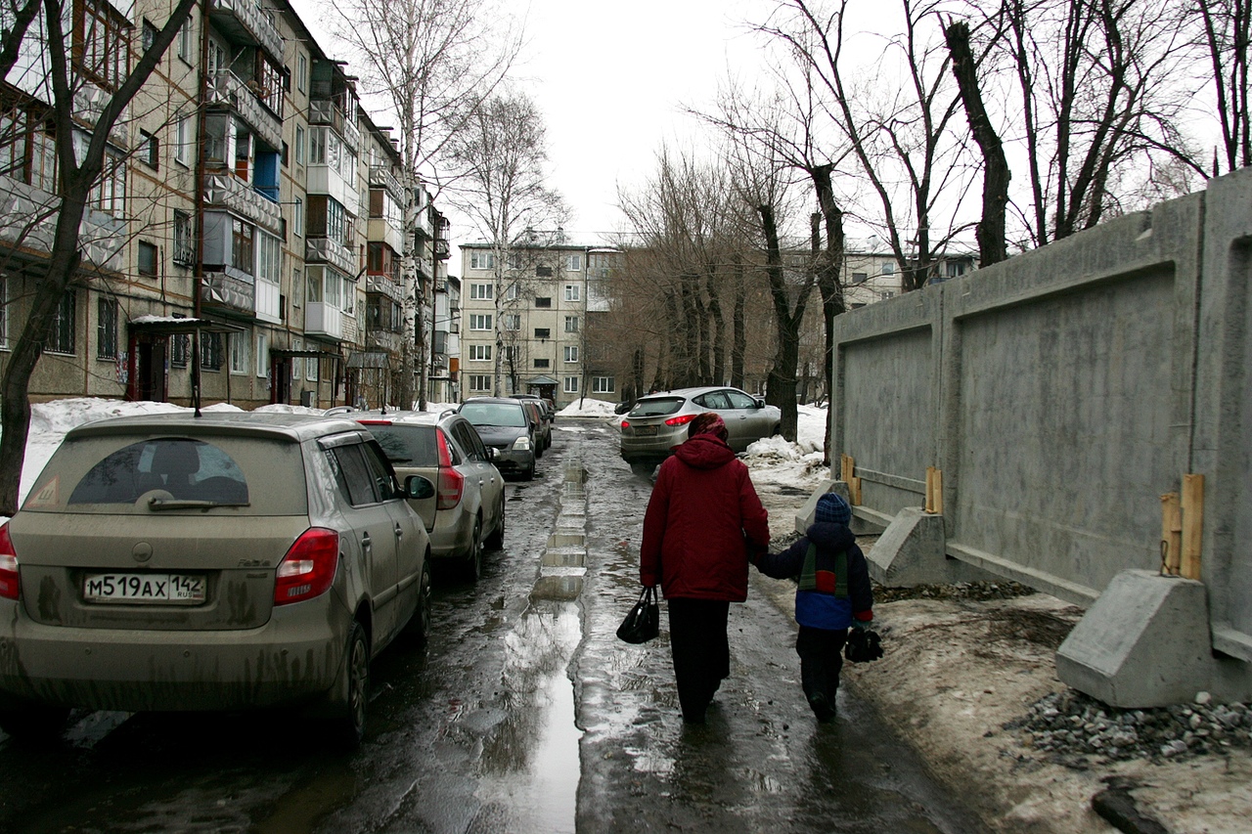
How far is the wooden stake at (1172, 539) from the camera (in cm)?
440.2
